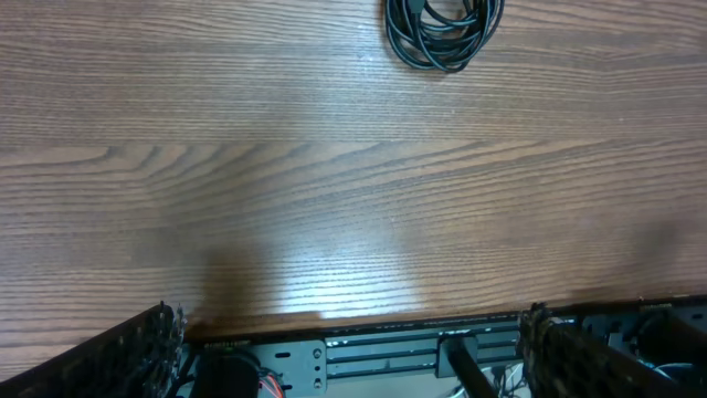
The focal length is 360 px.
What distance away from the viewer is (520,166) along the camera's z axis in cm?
39.0

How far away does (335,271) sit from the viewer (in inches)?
15.29

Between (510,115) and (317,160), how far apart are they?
0.207m

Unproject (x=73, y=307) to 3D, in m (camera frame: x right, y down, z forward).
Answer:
(-0.283, 0.109, 0.357)

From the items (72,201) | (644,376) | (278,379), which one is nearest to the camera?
(644,376)

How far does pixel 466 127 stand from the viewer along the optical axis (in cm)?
37.1

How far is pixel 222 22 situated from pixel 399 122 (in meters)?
0.185

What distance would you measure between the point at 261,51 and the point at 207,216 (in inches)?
6.52

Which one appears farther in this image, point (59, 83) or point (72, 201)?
point (72, 201)

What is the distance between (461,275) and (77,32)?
439 mm

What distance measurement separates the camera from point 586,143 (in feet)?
1.293

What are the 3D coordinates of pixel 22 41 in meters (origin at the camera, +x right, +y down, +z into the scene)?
(-0.278, -0.132, 0.298)

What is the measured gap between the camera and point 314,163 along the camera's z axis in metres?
0.357

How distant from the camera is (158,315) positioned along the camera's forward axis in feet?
0.286

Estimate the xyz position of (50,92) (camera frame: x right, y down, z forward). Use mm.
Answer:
(-265, -93, 309)

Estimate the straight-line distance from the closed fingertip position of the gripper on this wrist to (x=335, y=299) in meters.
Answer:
0.311

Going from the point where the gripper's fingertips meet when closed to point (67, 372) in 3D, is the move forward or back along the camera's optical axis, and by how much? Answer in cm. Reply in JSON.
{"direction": "back", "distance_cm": 3.4}

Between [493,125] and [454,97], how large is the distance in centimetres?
5.2

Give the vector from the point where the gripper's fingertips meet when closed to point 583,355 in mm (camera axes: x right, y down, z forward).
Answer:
(48, -2, -22)

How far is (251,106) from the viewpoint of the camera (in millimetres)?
336

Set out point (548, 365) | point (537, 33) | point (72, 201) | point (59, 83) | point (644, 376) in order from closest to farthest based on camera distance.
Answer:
point (644, 376)
point (548, 365)
point (59, 83)
point (72, 201)
point (537, 33)

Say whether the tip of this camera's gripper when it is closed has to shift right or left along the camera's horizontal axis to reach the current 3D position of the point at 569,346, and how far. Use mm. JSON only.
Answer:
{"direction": "right", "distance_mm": 48}

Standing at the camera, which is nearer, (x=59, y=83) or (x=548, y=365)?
(x=548, y=365)

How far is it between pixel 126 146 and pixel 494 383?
48.6cm

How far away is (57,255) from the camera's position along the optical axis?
34.3cm

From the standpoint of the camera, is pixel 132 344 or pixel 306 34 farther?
pixel 306 34

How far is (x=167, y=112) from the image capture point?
1.073 feet
